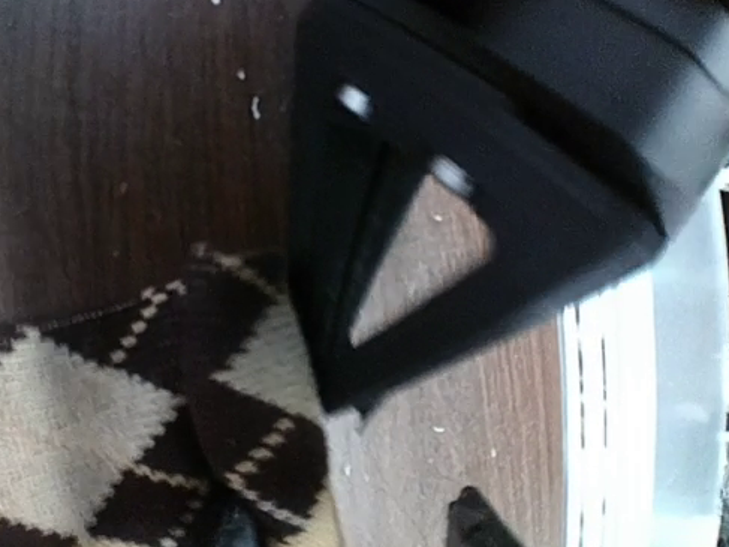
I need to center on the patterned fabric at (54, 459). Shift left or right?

Pretty sure it's left.

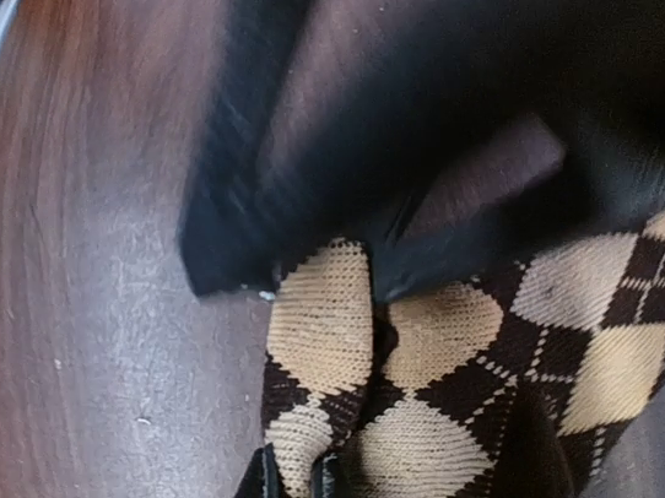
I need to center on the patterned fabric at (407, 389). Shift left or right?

Pretty sure it's right.

